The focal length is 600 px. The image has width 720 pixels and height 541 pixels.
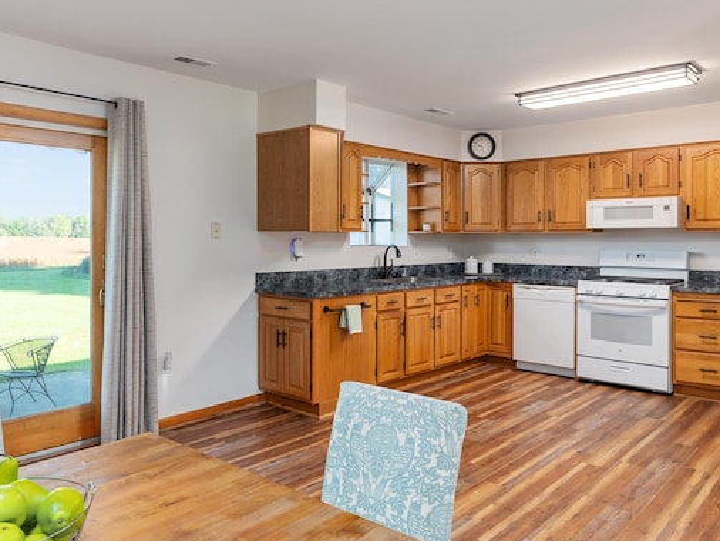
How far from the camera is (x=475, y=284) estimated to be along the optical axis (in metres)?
6.10

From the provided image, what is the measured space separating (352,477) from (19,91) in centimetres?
309

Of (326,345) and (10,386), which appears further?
(326,345)

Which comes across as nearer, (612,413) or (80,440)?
(80,440)

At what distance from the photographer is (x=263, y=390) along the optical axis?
4820 millimetres

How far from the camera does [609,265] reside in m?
5.94

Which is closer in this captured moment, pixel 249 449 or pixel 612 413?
pixel 249 449

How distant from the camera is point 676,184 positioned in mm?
5322

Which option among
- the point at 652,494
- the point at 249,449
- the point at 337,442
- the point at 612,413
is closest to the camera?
the point at 337,442

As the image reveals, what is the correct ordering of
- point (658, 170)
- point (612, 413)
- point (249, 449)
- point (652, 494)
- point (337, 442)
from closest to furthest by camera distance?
point (337, 442)
point (652, 494)
point (249, 449)
point (612, 413)
point (658, 170)

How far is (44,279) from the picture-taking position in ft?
12.0

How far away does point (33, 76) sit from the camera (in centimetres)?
349

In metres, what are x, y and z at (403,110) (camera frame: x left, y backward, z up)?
(-0.39, -5.41, 1.43)

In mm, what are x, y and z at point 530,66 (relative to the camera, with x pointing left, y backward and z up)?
(-1141, -4090, 1372)

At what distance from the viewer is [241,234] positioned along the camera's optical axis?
4655 mm

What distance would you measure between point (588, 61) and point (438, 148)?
2.23 m

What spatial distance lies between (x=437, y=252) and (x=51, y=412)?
416 centimetres

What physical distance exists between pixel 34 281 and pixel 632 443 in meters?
3.92

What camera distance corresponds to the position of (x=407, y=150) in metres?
5.71

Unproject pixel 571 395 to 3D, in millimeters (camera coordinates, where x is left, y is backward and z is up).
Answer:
(-1792, -5143, -1059)

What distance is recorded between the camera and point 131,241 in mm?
3734

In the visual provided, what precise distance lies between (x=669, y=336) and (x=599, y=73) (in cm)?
229

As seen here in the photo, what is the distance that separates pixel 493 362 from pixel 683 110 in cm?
296
